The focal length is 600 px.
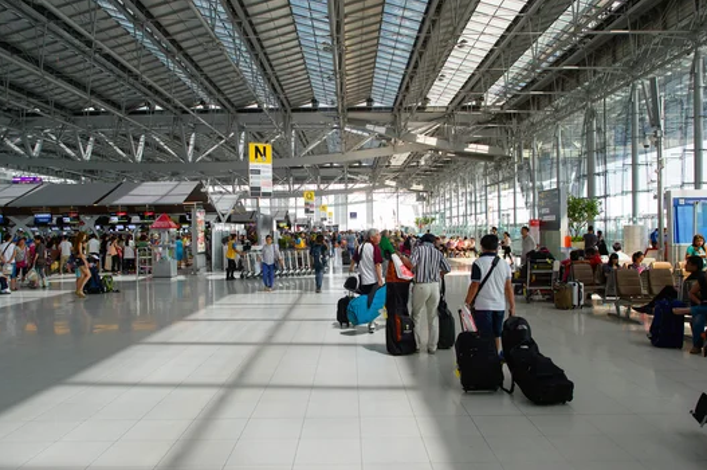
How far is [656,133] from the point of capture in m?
14.8

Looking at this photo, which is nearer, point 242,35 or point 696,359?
point 696,359

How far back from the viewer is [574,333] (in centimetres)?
954

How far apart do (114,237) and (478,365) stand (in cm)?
2556

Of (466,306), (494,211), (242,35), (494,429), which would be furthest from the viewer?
(494,211)

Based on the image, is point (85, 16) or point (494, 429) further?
point (85, 16)

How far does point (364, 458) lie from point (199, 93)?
90.2ft

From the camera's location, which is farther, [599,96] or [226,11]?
[599,96]

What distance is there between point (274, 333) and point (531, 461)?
623 cm

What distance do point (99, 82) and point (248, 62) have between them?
7.63 m

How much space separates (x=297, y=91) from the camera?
31.4 m

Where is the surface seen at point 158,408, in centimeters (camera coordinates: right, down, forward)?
(-183, 164, 566)

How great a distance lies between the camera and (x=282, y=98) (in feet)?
103

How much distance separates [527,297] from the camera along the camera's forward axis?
14.0 metres

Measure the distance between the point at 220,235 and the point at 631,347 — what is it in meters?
22.5

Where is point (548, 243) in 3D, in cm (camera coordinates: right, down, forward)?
(608, 27, 1894)

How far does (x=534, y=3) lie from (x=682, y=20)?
4.66m

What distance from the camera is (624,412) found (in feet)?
17.4

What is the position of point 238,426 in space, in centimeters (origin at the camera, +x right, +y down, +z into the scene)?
(-97, 161, 507)

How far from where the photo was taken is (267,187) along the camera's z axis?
1913cm

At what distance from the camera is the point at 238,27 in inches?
720

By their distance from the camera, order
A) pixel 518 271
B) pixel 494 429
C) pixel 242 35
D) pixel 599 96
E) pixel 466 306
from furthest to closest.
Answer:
pixel 599 96, pixel 242 35, pixel 518 271, pixel 466 306, pixel 494 429

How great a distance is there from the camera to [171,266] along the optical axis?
2303 centimetres
